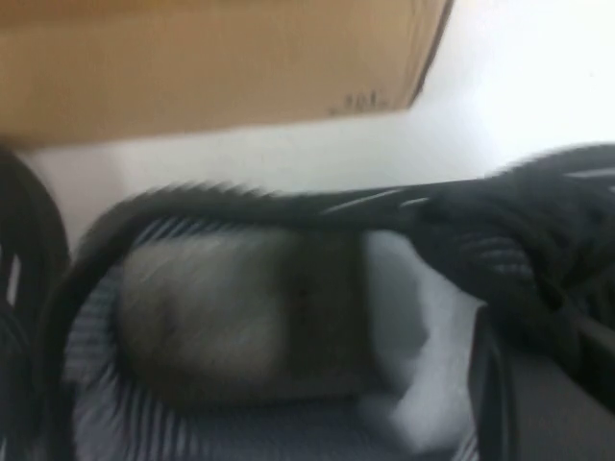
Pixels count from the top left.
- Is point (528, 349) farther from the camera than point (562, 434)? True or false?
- true
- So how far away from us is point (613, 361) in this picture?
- 9.1 centimetres
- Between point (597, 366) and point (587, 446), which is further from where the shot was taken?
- point (597, 366)
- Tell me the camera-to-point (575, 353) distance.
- 9.4 centimetres
